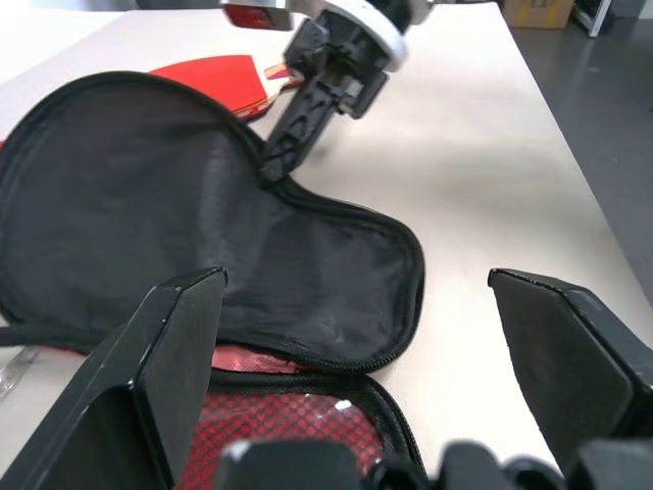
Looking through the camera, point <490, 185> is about 29.0 centimetres away.
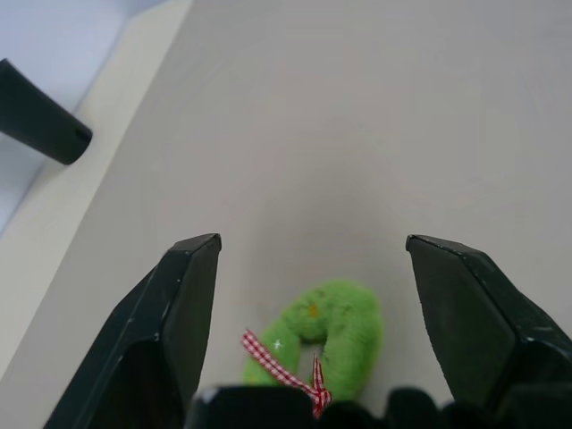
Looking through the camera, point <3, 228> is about 51.0 centimetres away.
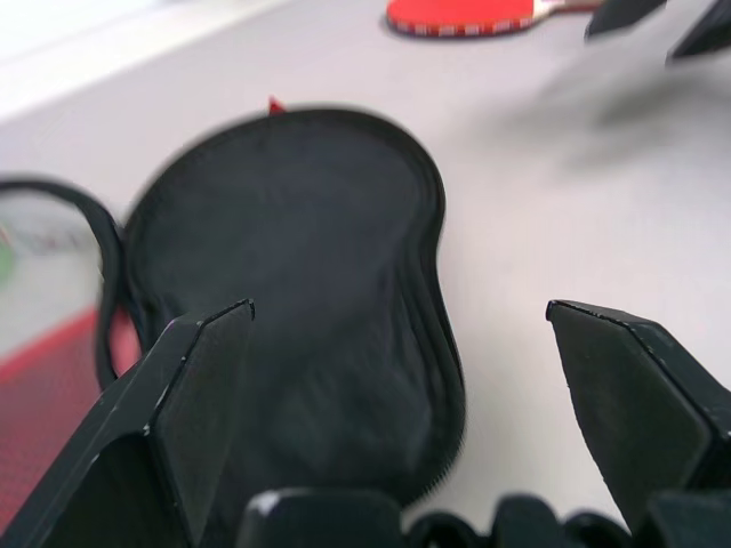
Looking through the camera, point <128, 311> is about 20.8 centimetres away.
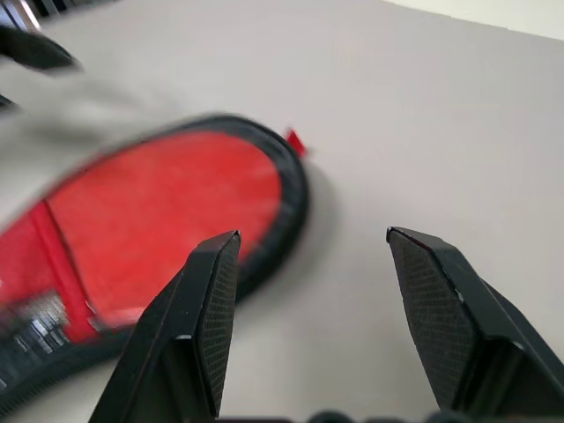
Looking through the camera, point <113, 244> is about 22.1 centimetres away.
